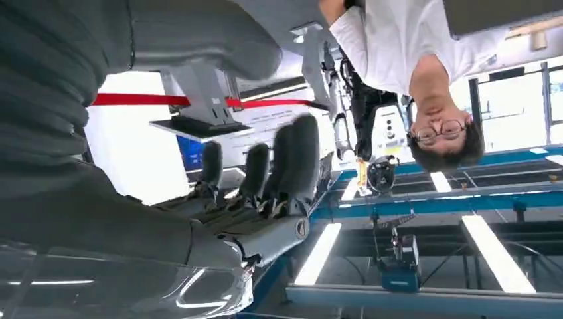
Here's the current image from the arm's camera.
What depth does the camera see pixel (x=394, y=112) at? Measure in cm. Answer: Approx. 193.4 centimetres
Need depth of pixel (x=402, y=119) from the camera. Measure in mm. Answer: Approx. 1955 millimetres
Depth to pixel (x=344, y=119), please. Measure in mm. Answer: Approx. 1977 millimetres
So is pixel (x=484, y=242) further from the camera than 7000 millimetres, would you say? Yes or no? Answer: No
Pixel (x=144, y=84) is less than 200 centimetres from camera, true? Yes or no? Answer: No
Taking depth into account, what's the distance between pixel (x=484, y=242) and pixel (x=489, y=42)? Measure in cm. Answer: Approx. 261.5 centimetres
